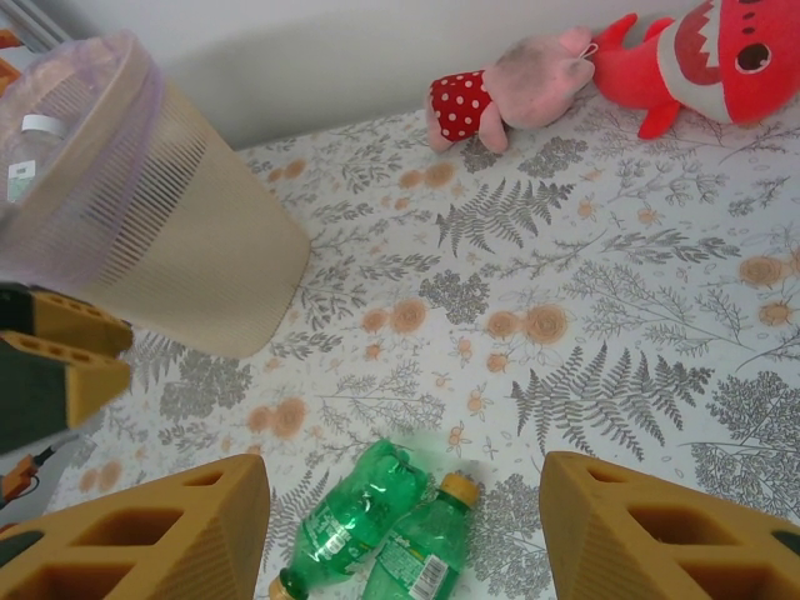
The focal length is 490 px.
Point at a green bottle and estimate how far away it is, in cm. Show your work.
Position in the image: (354, 518)
Edges: (316, 506), (369, 554)
Size in pixels = √((369 - 316)² + (554 - 506)²) = 72 px
Actual size ≈ 5.7 cm
Distance from the camera = focal length × actual size / size in pixels = 490 × 5.7 / 72 = 38.8 cm
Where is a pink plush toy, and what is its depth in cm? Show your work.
Position in the image: (526, 90)
Edges: (429, 135), (587, 60)
Size in pixels = √((587 - 429)² + (135 - 60)²) = 175 px
Actual size ≈ 19.2 cm
Distance from the camera = focal length × actual size / size in pixels = 490 × 19.2 / 175 = 53.8 cm
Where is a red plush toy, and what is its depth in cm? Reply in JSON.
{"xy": [723, 63], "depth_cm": 41.4}
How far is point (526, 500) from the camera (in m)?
0.39
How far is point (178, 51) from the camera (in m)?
0.77
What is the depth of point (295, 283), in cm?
63.1
